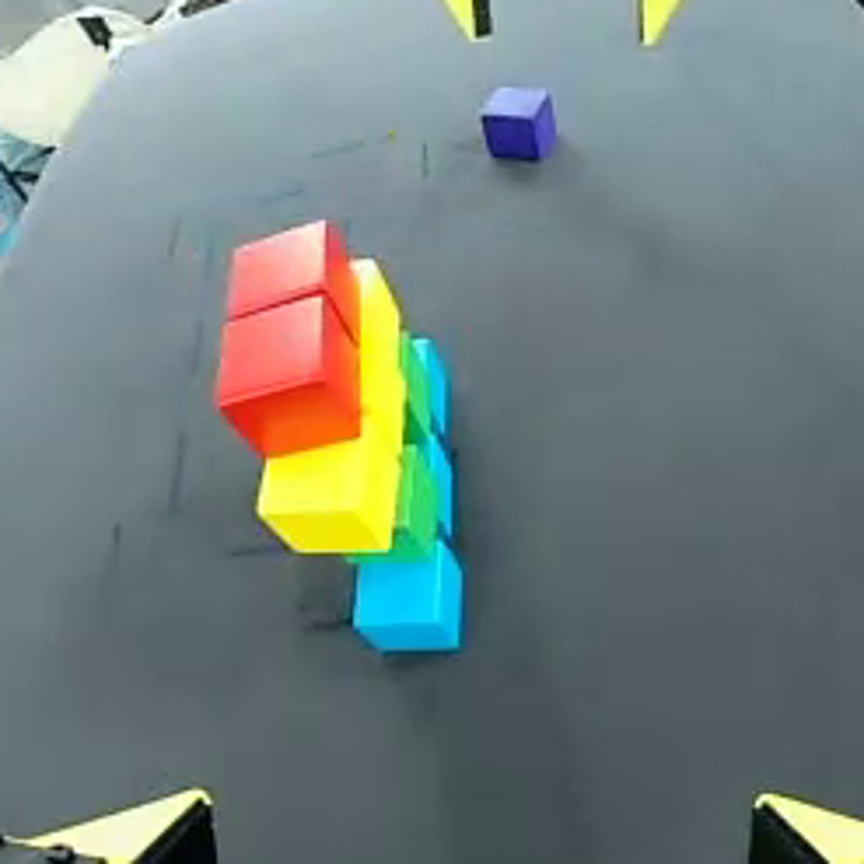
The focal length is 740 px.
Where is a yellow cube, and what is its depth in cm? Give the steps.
Pixel: (330, 494)
Edge pixels: (264, 466), (400, 466)
Size in the image = 400 - 264 = 136 px
Real size ~ 3.9 cm
Distance = focal length * real size / size in the image = 740 * 3.9 / 136 = 21.2 cm
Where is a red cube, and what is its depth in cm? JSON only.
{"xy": [285, 397], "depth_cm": 18.0}
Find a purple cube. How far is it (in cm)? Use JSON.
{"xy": [519, 117], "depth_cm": 34.2}
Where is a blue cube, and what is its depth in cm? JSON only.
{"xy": [411, 599], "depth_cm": 24.1}
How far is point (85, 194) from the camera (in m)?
0.47
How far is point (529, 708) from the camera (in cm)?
24.9
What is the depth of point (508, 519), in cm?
28.1
